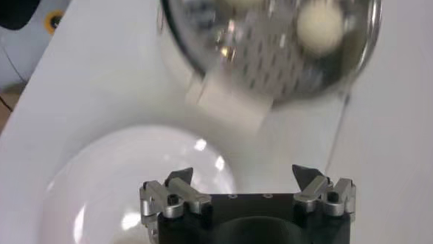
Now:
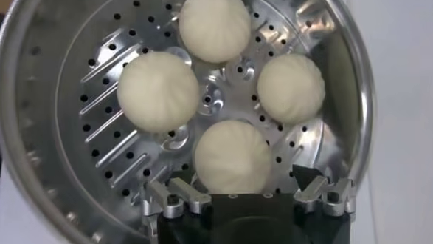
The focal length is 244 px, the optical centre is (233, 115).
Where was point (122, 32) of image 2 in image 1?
out of view
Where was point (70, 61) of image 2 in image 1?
out of view
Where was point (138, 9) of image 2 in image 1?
out of view
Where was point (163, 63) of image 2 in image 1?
out of view
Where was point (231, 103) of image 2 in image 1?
[279, 16]
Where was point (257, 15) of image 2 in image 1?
out of view
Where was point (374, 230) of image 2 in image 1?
hidden
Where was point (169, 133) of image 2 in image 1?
[233, 10]
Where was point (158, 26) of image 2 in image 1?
out of view
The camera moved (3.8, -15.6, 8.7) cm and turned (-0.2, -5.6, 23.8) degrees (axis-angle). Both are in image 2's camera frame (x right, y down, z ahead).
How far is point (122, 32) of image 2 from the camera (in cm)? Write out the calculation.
Match in image 1: out of view, so can't triangulate
Depth by eye: about 24.9 cm
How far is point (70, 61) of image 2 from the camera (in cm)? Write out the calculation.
Match in image 1: out of view, so can't triangulate
Depth by eye: about 23.1 cm
